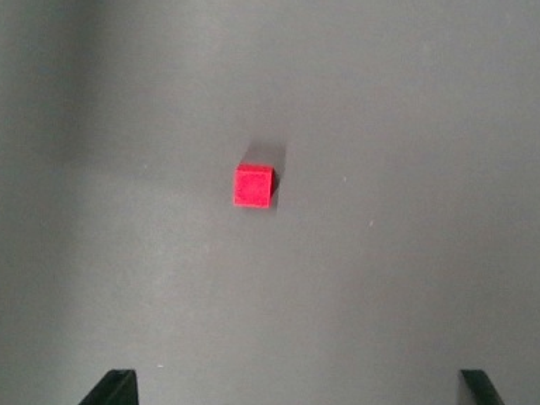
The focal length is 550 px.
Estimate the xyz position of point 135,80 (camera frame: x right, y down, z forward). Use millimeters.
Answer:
(-133, -121, 556)

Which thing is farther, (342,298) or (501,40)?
(342,298)

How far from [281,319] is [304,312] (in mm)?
27

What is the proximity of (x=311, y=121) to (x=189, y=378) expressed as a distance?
33.0cm

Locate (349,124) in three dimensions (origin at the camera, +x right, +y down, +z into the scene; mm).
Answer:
(82, -80, 556)

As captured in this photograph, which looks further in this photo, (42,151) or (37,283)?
(37,283)

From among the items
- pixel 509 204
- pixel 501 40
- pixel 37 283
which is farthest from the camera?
pixel 37 283

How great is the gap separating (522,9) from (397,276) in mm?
307

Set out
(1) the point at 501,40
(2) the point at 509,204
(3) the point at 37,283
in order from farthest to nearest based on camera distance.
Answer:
1. (3) the point at 37,283
2. (2) the point at 509,204
3. (1) the point at 501,40

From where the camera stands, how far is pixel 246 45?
54.1 centimetres

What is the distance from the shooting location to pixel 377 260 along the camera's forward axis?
1.947 feet

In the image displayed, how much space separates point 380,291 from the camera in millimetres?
603

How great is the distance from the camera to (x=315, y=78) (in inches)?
21.48

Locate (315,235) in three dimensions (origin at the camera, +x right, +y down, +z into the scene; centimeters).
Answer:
(5.0, 3.6, 59.0)

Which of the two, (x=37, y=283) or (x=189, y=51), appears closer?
(x=189, y=51)

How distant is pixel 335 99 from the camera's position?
0.550m

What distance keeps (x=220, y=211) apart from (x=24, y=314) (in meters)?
0.251

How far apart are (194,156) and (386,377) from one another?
0.337 m

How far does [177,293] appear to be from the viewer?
61.5 centimetres

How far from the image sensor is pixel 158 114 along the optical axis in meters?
0.564

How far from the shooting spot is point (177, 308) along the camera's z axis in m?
0.621

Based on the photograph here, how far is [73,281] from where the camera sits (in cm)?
61.8

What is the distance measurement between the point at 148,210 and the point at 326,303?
0.721 ft
